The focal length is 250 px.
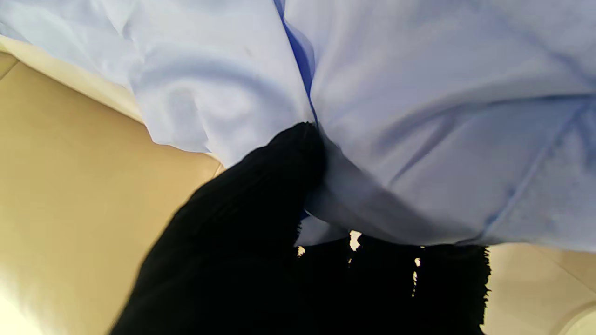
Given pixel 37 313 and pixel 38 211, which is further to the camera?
pixel 38 211

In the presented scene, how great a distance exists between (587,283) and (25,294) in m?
0.52

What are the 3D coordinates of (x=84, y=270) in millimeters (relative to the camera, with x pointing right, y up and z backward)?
(-212, -97, -245)

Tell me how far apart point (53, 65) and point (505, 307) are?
590mm

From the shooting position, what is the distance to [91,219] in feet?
0.88

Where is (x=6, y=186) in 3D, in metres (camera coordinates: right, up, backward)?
(-0.348, -0.017, -0.293)

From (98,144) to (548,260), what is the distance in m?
0.49

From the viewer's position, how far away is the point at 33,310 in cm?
23.5

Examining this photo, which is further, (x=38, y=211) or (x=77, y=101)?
(x=77, y=101)

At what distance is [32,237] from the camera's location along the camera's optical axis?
264 millimetres

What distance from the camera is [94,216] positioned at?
0.27m

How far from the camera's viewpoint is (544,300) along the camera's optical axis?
0.21 m

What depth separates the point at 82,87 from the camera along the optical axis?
1.090 ft

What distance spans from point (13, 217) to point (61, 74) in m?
0.20

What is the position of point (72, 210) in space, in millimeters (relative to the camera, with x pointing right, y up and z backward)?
(-249, -42, -273)

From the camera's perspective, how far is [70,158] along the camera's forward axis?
0.30 m

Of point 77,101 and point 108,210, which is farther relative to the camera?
point 77,101

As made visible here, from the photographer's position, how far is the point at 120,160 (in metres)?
0.29

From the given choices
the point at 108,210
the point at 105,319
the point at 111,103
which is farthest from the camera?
the point at 111,103

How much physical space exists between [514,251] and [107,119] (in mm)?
472

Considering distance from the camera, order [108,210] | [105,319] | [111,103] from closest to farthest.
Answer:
[105,319] → [108,210] → [111,103]

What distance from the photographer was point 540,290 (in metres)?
0.21

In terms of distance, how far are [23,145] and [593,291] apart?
625 millimetres
